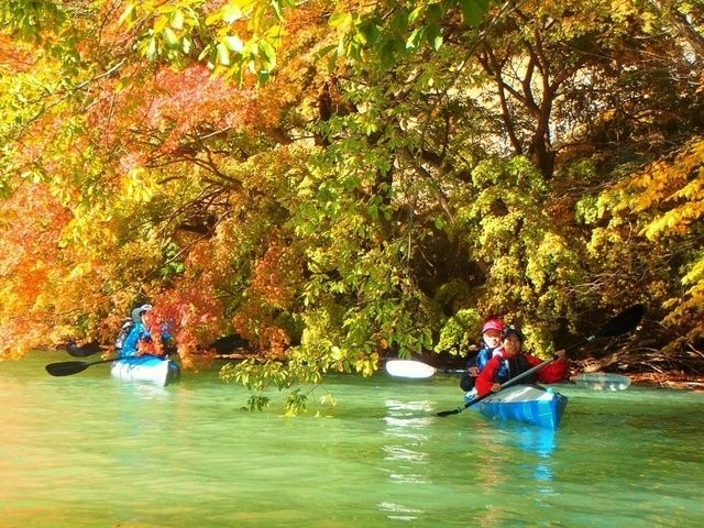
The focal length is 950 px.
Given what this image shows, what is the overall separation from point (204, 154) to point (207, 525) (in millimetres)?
11626

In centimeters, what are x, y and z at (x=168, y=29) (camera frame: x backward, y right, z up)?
(-338, -65, 84)

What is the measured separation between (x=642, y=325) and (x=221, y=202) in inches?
294

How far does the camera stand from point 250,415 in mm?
10438

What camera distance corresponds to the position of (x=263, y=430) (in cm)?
920

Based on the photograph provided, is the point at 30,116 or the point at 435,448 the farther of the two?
the point at 435,448

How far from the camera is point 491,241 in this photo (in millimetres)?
13977

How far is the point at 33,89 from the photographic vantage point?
7.10 meters

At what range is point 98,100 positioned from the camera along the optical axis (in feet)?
31.4

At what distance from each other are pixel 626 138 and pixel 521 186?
311 cm

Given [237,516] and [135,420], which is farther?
[135,420]

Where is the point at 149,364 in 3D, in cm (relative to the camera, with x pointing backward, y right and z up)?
(-1378, -295, -146)

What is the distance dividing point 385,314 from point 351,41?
271 cm

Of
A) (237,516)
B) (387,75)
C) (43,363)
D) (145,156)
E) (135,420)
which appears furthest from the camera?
(43,363)

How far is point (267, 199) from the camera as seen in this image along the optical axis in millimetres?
14703

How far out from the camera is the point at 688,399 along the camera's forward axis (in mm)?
12586

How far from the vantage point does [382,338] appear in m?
6.88

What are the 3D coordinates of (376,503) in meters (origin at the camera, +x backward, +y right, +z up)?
(-6.04, 0.16, -1.52)

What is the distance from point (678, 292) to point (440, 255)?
15.9 feet

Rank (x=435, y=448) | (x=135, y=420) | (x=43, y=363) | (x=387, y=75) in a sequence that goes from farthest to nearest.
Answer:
(x=43, y=363), (x=135, y=420), (x=435, y=448), (x=387, y=75)

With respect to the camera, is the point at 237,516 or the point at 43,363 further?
the point at 43,363

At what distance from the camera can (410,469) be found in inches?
286

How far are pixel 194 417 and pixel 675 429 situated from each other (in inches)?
202
